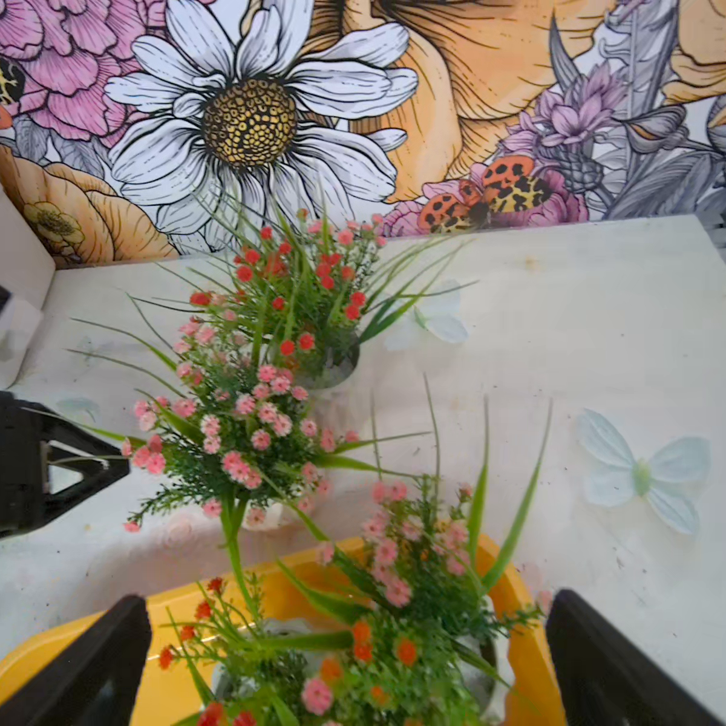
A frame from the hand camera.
(1) Checking alignment with the shallow yellow tray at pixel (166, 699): does the arm go left or right?
Solution: left
(2) Along the gripper's pointing direction, would the shallow yellow tray lie beyond a 5.4 in advance? Write 1 for yes and 0 for no.
Solution: 0
